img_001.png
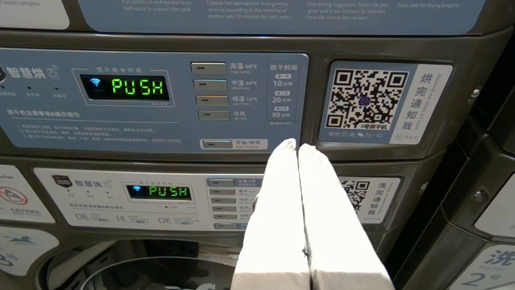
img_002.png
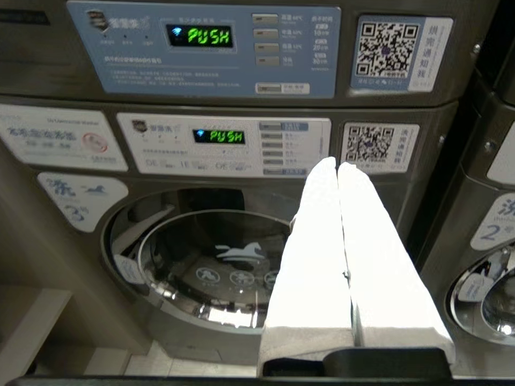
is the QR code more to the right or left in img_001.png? Right.
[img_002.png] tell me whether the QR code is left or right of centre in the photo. Right.
